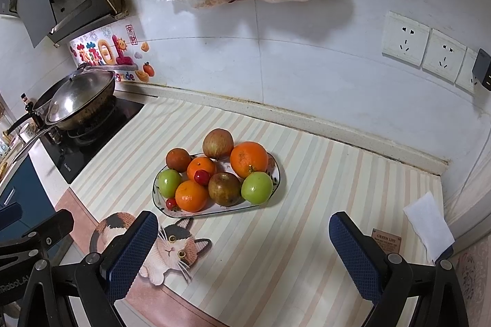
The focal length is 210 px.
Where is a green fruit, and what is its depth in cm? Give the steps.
Pixel: (256, 190)
Edge pixels: (249, 201), (266, 173)
Size in pixels = √((266 - 249)² + (201 - 173)²) = 33 px
Real size ≈ 5.9 cm
Distance from the camera = focal length · real size / size in pixels = 210 · 5.9 / 33 = 37.5 cm
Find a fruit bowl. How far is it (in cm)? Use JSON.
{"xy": [212, 208], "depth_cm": 41.1}
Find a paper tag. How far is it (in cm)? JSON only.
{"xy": [390, 242], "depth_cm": 31.9}
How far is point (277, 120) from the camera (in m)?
0.568
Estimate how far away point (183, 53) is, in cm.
55.7
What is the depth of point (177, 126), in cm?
61.5
